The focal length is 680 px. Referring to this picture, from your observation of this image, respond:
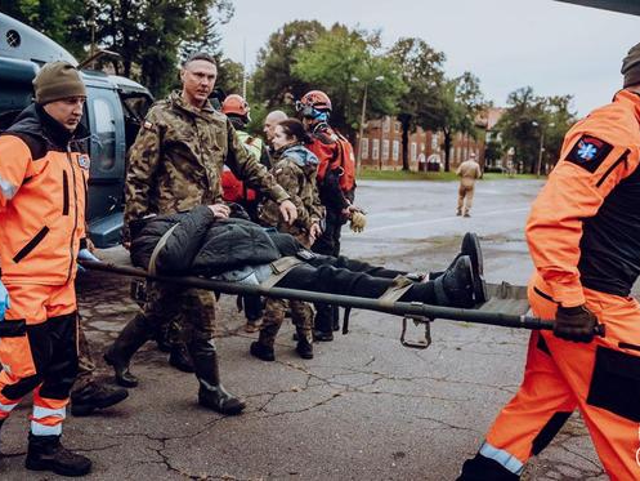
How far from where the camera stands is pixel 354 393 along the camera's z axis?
4.70 metres

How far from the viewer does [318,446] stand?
380 cm

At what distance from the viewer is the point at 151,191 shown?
14.3 ft

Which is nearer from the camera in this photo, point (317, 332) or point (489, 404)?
point (489, 404)

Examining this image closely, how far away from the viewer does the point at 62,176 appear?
3.32 meters

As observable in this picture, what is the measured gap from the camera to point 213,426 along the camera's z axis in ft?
13.2

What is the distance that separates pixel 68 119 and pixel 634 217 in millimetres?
2625

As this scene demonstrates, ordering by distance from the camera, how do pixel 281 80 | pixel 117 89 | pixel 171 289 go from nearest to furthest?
1. pixel 171 289
2. pixel 117 89
3. pixel 281 80

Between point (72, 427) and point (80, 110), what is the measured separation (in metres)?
1.83

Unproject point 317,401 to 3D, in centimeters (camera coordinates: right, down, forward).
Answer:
(-2, 106, 452)

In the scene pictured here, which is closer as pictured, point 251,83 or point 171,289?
point 171,289

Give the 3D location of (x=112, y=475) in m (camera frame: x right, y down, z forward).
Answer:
(-1.03, 1.17, 3.37)

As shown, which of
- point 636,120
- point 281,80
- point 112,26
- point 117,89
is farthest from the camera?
point 281,80

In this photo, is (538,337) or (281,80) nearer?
(538,337)

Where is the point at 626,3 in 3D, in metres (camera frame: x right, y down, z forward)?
(1.91, -1.48, 4.38)

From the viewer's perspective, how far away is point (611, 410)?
103 inches

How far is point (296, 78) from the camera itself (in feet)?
194

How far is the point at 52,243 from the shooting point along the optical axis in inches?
127

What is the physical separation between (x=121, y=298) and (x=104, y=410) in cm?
329

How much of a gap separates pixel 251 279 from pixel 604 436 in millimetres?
1777

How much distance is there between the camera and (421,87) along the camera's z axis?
211ft

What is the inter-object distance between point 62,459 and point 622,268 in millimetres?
2698

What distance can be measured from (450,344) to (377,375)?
1.14 meters
